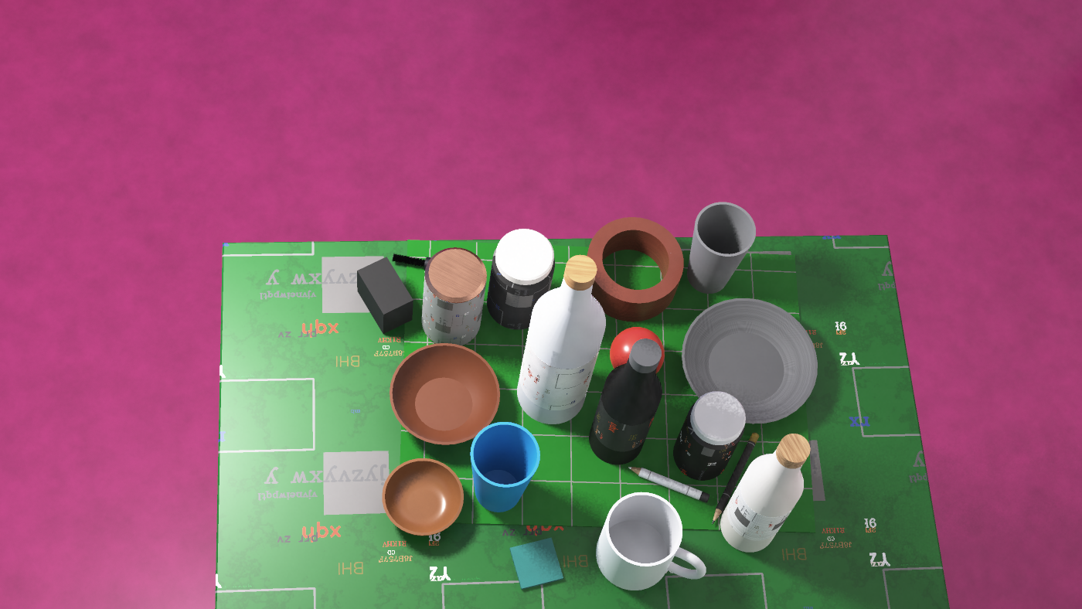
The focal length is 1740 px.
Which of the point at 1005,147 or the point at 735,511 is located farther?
the point at 1005,147

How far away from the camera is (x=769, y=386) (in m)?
1.952

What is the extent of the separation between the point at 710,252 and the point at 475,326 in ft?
0.886

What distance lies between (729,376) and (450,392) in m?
0.314

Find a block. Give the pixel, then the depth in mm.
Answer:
[385, 295], 1907 mm

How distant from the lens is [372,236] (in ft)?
9.864

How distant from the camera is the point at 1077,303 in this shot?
10.087 ft

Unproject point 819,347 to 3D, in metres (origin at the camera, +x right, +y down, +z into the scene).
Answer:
(0.318, 0.049, 1.987)

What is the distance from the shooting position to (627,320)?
1.974m

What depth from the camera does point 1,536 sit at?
106.96 inches

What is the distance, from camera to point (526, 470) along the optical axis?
183.1 cm

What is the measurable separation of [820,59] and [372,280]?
5.169ft

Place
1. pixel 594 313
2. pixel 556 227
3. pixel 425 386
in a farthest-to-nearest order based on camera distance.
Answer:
pixel 556 227
pixel 425 386
pixel 594 313

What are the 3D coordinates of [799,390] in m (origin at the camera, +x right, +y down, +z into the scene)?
(0.288, 0.096, 1.939)

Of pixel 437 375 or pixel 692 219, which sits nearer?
pixel 437 375

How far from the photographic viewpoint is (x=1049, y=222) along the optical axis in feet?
10.310

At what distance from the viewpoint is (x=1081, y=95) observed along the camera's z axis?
327.2cm

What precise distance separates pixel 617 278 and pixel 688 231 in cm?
108.6

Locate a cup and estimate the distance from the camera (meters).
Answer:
(722,237), 1.978 meters
